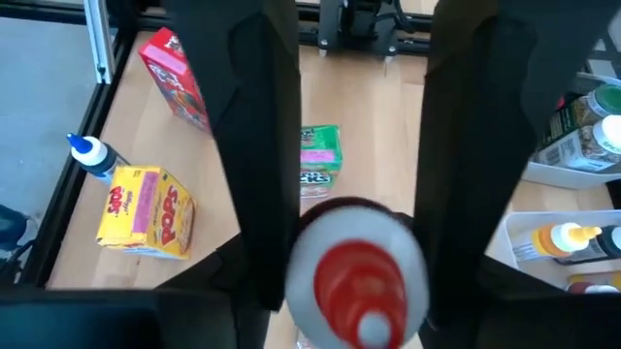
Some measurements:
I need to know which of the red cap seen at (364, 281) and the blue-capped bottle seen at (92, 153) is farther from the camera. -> The blue-capped bottle, I'd say.
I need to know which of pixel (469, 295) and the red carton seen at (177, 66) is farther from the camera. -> The red carton seen at (177, 66), I'd say.
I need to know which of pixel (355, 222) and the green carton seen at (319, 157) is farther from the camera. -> The green carton seen at (319, 157), I'd say.
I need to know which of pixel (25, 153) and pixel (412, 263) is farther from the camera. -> Pixel (25, 153), I'd say.
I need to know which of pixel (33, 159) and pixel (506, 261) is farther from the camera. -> Pixel (33, 159), I'd say.
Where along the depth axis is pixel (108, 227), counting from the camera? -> It's roughly 10.2 inches from the lens.
